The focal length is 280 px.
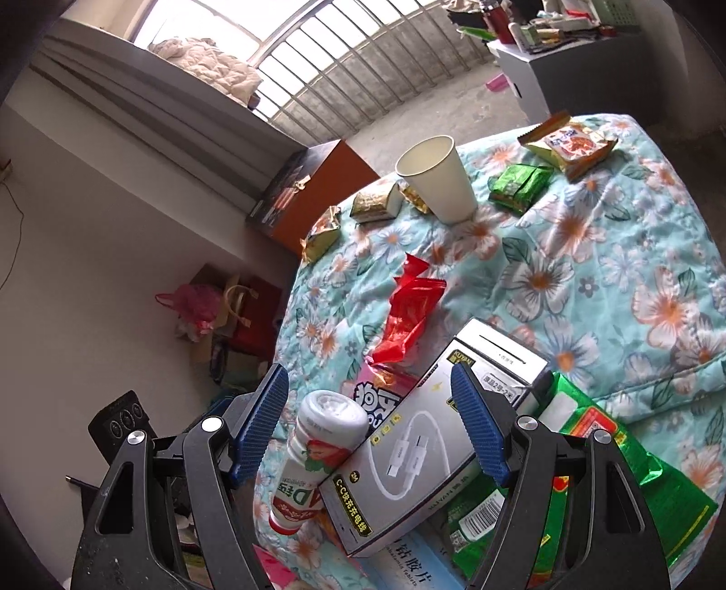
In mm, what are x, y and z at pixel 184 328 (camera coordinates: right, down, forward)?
(-964, 175, 1215)

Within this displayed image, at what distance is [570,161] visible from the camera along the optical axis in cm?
20.9

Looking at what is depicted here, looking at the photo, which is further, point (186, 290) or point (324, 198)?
point (186, 290)

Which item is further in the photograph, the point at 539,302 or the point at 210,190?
the point at 210,190

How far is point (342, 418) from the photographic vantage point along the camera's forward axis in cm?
21.3

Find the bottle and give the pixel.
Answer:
[318,449]

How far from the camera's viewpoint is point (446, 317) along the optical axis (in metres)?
0.260

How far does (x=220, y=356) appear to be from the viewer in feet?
4.012

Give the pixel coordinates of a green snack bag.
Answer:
(656,485)

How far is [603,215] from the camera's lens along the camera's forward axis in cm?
18.2

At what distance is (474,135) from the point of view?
43.03 inches

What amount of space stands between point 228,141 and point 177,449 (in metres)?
1.397

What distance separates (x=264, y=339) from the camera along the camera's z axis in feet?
4.099

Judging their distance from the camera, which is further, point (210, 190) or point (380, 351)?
point (210, 190)

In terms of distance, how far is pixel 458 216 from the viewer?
28.6cm

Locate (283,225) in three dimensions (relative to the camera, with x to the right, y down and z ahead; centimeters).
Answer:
(-29.2, -23.6, 89.1)

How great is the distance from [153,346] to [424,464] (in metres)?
1.633

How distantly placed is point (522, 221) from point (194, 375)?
67.58 inches

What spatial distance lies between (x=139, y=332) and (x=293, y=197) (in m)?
1.180
